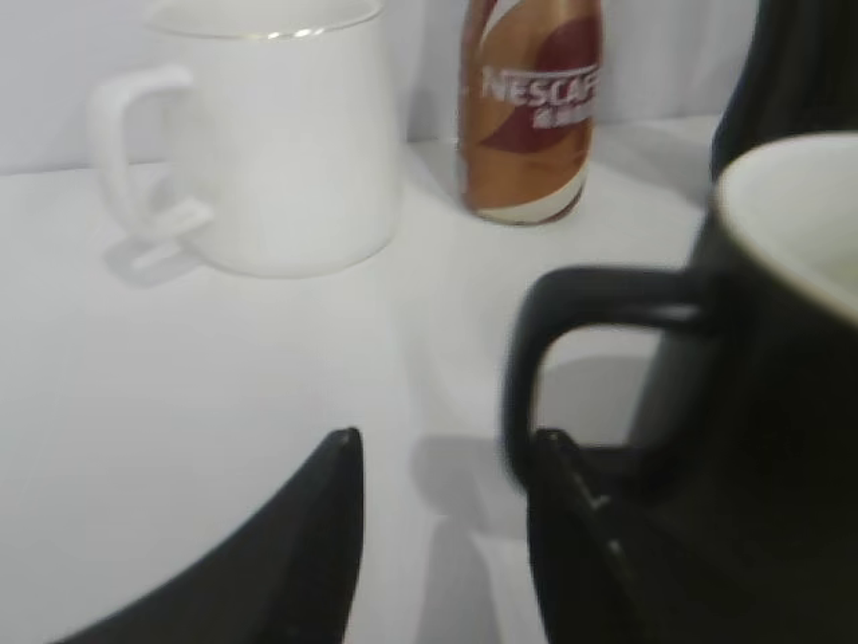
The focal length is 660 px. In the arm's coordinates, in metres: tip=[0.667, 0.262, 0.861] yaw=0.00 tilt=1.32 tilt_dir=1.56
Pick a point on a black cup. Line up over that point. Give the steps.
Black cup: pixel (743, 452)
Where the gripper would land: (434, 593)
Error right in the image ≈ 0.047 m
Error up in the image ≈ -0.008 m, after correcting for the viewing angle (in raw pixels, the point is above the landing spot)
Image right, in the arm's axes = (cos(yaw), sin(yaw)) = (cos(0.00), sin(0.00)) = (1.000, 0.000)
Image up, in the arm's axes = (-sin(yaw), cos(yaw)) = (0.000, 1.000)
Move = error right · image right + error up · image up = 0.047 · (1.000, 0.000) + (-0.008) · (0.000, 1.000) = (0.047, -0.008) m
Goal = tip + move = (0.667, 0.262) + (0.047, -0.008) = (0.714, 0.254) m
Length of the move = √(0.047² + (-0.008)²) = 0.048 m
Lined up before the move (within 0.02 m)? 0.048 ≥ 0.02, so no
